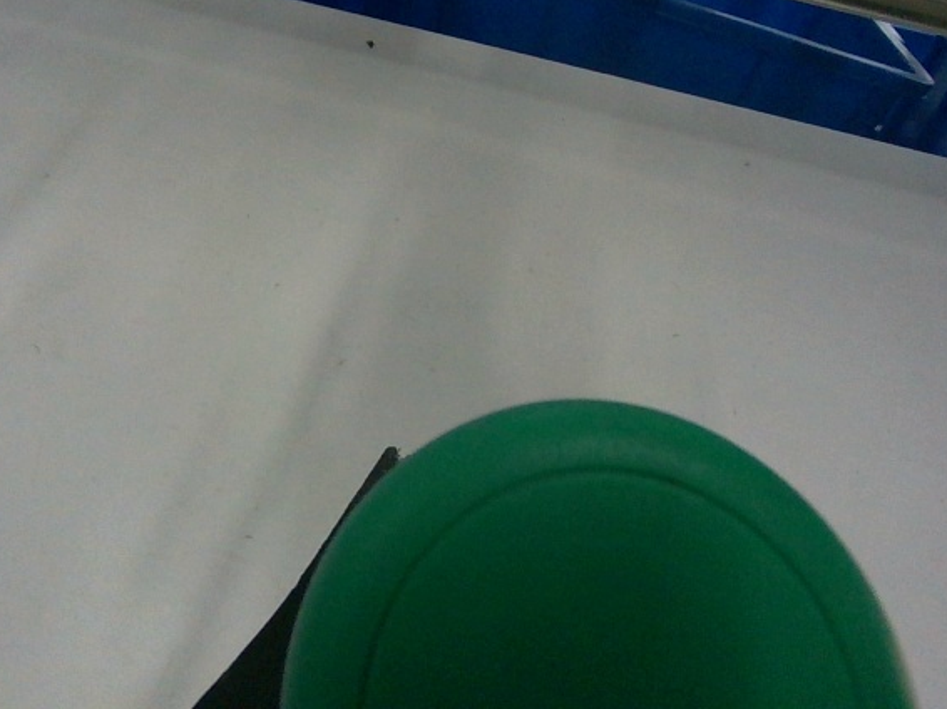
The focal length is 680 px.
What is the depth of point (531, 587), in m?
0.067
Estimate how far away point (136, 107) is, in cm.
31.7
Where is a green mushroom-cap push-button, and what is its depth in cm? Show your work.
Pixel: (599, 577)
Opposite edges: (323, 554), (850, 554)
Apparent span = 850 - 323 = 527 px
Physical span: about 5.6 cm
Distance from the camera = focal length * physical span / apparent span = 680 * 5.6 / 527 = 7.2 cm
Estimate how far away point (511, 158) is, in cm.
32.2
